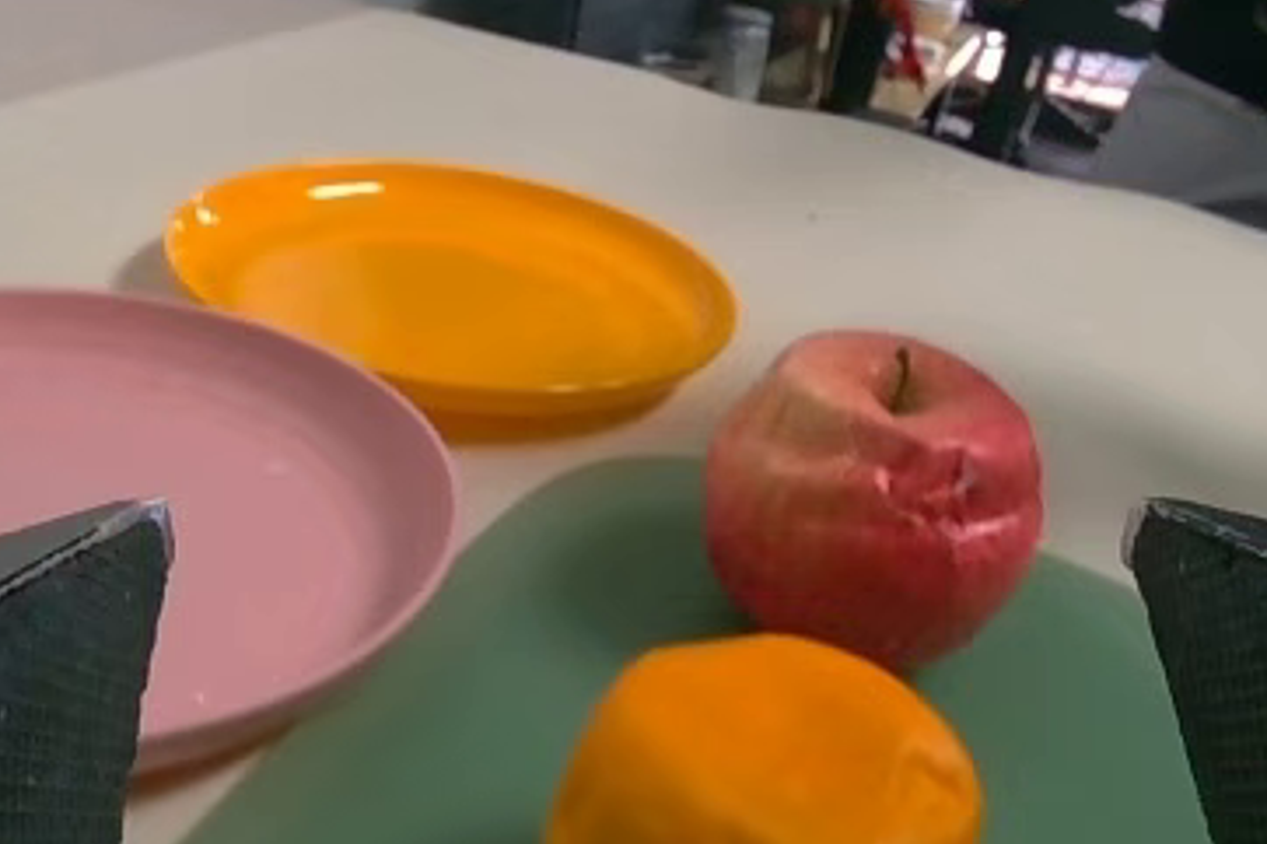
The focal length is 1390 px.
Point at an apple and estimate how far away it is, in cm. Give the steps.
Position in the image: (869, 478)
Endpoints: (712, 445), (1033, 544)
Apparent span = sqrt((1033 - 712)^2 + (544 - 445)^2) = 336 px
Real span ≈ 7.3 cm
Distance from the camera = focal length * real span / apparent span = 1390 * 7.3 / 336 = 30.2 cm
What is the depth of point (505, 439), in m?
0.404
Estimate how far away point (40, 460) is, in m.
0.346
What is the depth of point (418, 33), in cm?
84.3
